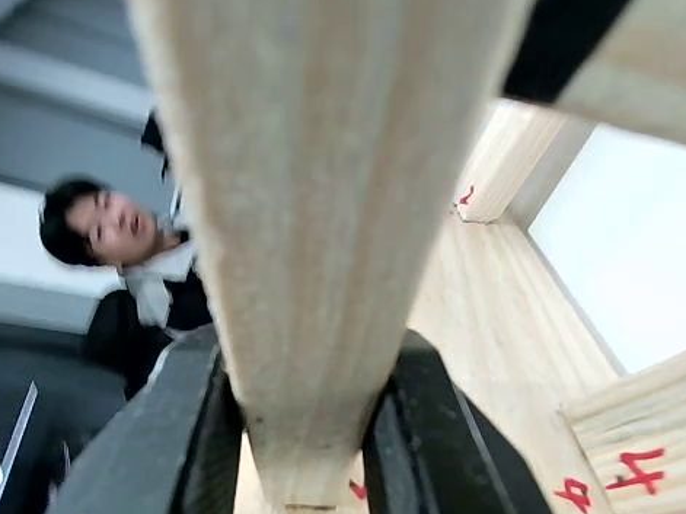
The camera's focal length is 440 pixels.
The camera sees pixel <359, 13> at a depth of 0.036 metres.
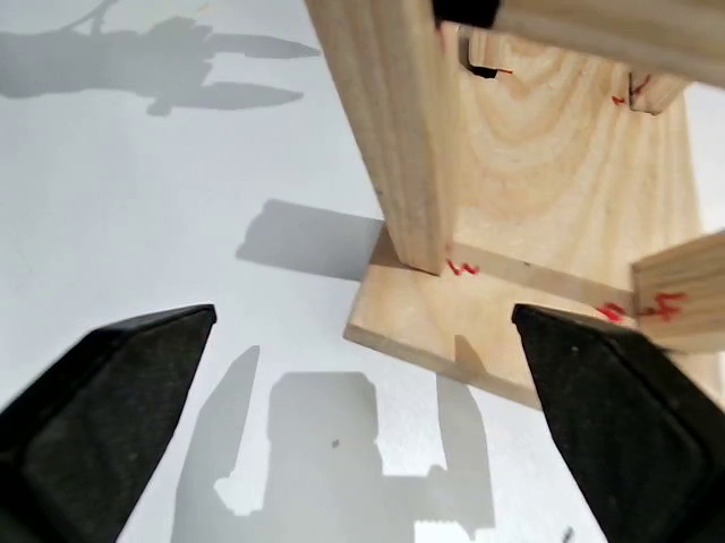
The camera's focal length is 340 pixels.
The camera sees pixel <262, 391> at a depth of 0.145 metres.
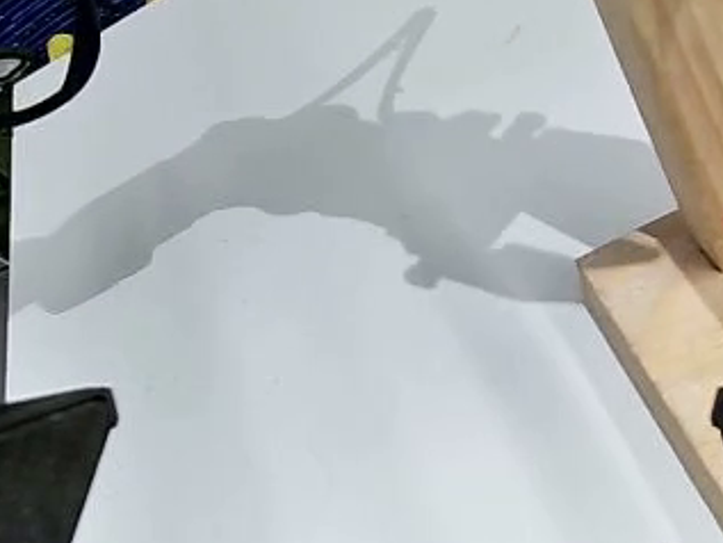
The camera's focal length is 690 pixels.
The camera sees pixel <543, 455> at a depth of 0.207 metres.
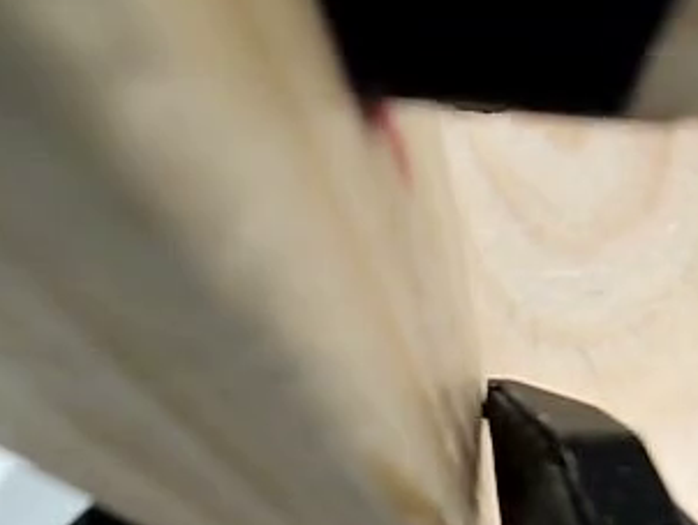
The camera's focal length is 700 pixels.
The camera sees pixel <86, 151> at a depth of 0.037 metres.
